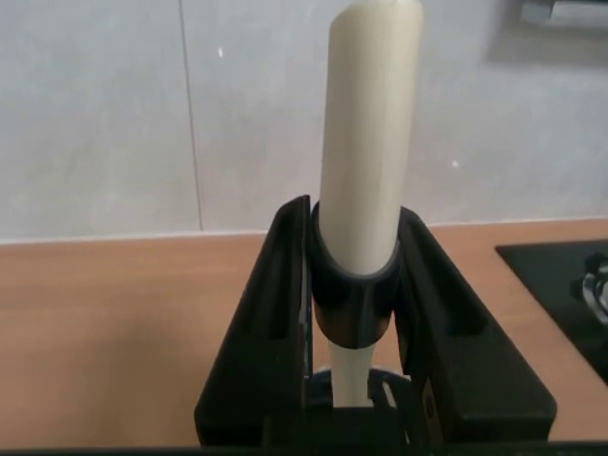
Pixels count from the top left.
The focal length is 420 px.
Q: Is the point at column 497, row 215 in excess of 37 cm from the lens?
A: yes
Q: How far into the scene is the point at column 598, row 162, counting from the camera? A rough figure will do. Reply in plain English.
A: Estimated at 77 cm.
Q: In terms of distance from the camera, by what margin does the point at column 29, row 55 exceed the point at column 51, row 418? A rough figure will do. Reply in plain English.
A: Around 10 cm deeper.
Q: Estimate the distance from the camera to the point at column 293, row 33. A rough figure will do. Reply in plain English.
A: I'd estimate 54 cm.
Q: What distance is there between the point at column 29, row 55 and the point at column 28, row 103? A rough figure will do. Reply in plain English.
A: Approximately 6 cm.
